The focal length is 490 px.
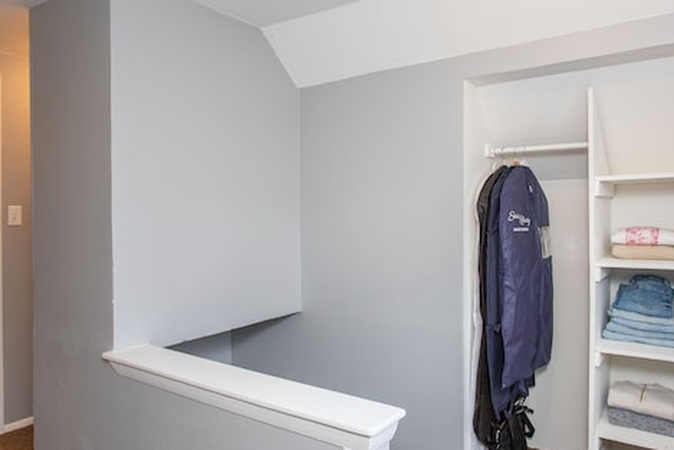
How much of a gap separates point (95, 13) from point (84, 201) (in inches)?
28.3

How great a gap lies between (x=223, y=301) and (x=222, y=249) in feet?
0.77

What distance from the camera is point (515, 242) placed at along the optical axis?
1964 millimetres

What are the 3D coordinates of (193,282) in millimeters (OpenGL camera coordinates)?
(-609, -243, -2123)

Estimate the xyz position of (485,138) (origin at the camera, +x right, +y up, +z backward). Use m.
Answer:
(0.69, 0.40, -2.27)

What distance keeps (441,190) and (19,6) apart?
2.02m

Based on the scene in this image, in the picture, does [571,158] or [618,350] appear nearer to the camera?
[618,350]

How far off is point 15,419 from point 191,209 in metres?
1.82

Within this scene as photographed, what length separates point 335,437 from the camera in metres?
1.23

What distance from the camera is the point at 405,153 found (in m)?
2.24

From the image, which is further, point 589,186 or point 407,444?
point 407,444

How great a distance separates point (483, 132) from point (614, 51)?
65 centimetres

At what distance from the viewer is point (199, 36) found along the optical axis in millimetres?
2122

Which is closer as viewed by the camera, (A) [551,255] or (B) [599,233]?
(B) [599,233]

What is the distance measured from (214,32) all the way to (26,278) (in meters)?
1.82

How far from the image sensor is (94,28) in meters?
1.89

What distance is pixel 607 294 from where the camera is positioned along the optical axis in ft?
6.89

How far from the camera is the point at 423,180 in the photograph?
7.18 feet

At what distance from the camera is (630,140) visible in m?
2.04

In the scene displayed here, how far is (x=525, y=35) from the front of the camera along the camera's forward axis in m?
1.88

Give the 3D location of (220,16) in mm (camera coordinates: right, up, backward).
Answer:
(-520, 934, -2209)
